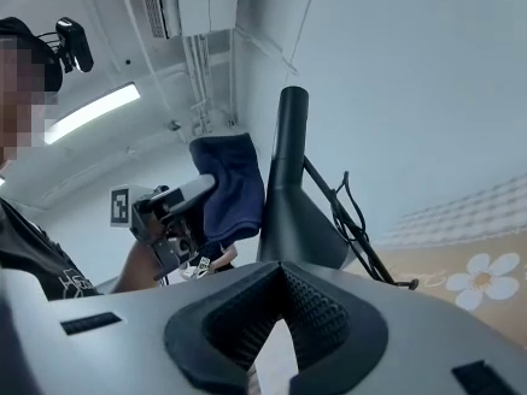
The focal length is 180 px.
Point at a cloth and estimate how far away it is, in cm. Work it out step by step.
Pixel: (232, 210)
Edges: (221, 136), (239, 239)
Span in the image = √((239 - 221)² + (239 - 136)²) = 105 px
True span ≈ 14.5 cm
Depth = focal length × true span / span in the image = 180 × 14.5 / 105 = 24.9 cm
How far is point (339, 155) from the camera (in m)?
1.361
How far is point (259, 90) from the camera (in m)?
2.054
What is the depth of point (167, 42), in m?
1.651
